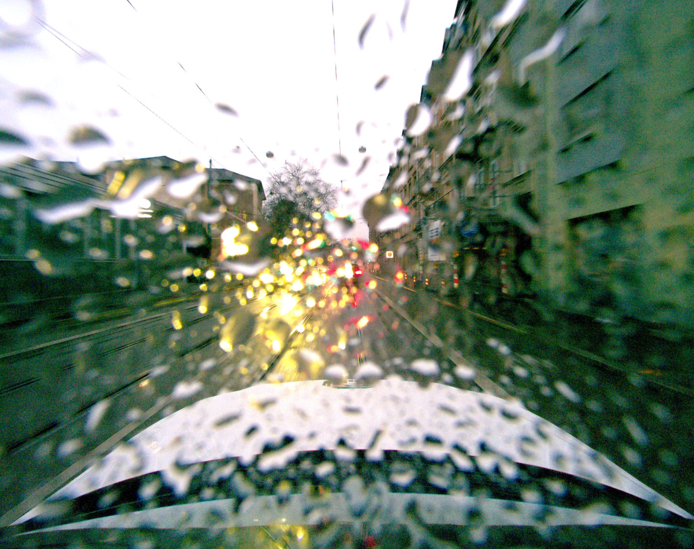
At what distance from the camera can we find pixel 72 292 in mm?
14498

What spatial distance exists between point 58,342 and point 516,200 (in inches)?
585

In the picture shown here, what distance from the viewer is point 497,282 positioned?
1435cm

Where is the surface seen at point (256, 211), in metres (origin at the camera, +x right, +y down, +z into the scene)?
(-13.57, -9.34, 45.28)

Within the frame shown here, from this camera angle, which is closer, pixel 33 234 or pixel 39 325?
pixel 39 325

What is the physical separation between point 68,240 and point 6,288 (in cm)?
328

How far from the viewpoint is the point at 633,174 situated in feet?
24.2

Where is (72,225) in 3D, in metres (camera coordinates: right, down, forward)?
(-13.11, -2.30, 14.33)

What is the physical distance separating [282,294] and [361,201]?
14720 mm

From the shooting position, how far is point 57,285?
13.7m

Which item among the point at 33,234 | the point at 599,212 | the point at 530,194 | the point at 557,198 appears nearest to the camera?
the point at 599,212

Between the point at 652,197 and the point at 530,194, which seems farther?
the point at 530,194

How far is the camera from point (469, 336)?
487 inches

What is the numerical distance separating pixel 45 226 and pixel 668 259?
2110cm

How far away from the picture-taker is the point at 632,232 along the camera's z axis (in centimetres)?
780

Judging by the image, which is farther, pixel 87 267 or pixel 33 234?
pixel 87 267

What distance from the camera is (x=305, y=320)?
8.67 metres

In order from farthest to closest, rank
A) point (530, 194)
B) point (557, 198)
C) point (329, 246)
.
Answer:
point (329, 246) > point (530, 194) > point (557, 198)

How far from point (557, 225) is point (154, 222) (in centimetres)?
2266

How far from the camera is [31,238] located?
12.4 metres

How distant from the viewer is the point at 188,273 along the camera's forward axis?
26.1 metres

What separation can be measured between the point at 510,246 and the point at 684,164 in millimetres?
6943

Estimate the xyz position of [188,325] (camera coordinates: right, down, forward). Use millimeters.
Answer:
(-4069, 1273, 7832)
